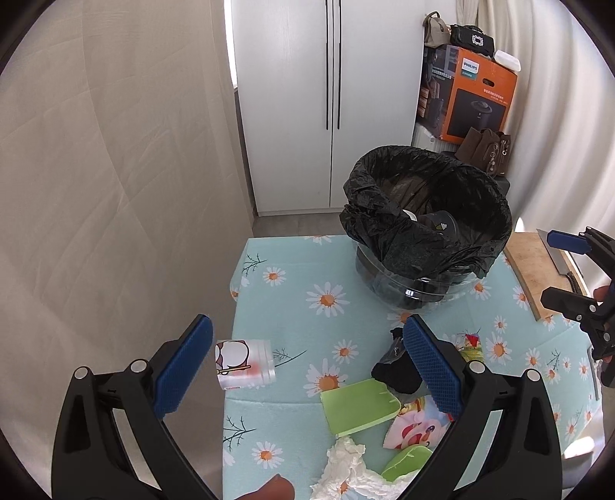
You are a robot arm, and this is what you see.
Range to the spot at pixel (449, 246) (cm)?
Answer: ~20.2 cm
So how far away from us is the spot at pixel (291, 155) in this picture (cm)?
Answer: ~130.4 cm
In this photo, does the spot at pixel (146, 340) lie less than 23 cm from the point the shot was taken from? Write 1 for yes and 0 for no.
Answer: 0
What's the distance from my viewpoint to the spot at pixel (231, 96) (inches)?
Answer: ~36.0 in
